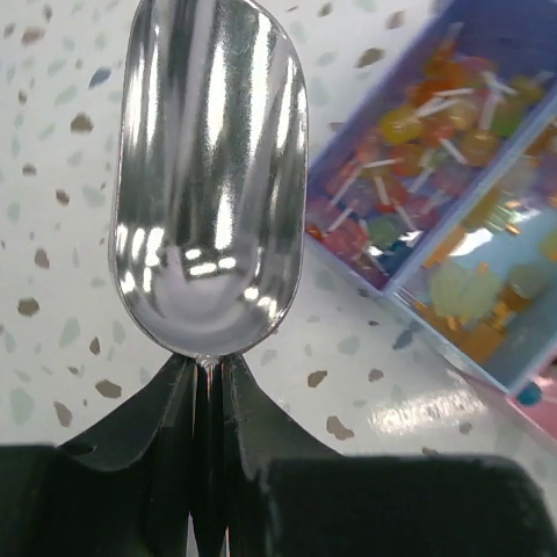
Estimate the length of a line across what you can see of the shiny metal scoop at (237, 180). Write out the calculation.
Real size ≈ 5.3 cm
Opposite edges: (118, 173), (305, 185)
Size in the image = √((305 − 118)² + (185 − 173)²) = 187 px
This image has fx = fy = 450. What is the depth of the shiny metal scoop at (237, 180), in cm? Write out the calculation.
Depth = focal length × real size / size in the image = 450 × 5.3 / 187 = 12.8 cm
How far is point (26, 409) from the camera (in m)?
0.347
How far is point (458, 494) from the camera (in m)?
0.033
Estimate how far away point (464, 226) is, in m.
0.278
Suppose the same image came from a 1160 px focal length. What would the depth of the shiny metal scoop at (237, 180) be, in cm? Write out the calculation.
Depth = focal length × real size / size in the image = 1160 × 5.3 / 187 = 32.9 cm
